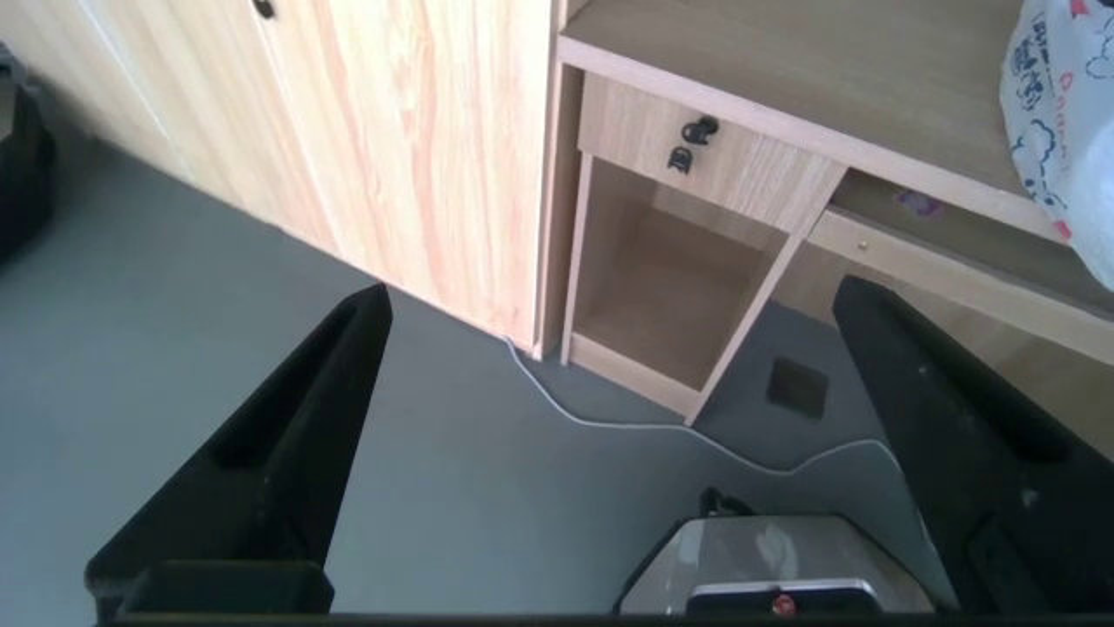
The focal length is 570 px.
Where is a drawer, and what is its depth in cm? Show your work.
Location: (752, 175)
Edges: (581, 111), (826, 202)
Size in the image = √((826 − 581)² + (202 − 111)²) = 261 px
True size ≈ 27.4 cm
Depth = focal length × true size / size in the image = 570 × 27.4 / 261 = 59.8 cm
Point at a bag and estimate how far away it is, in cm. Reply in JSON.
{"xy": [1057, 72], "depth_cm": 44.1}
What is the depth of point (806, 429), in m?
1.067
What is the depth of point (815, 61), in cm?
56.4
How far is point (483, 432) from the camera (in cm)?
103.9
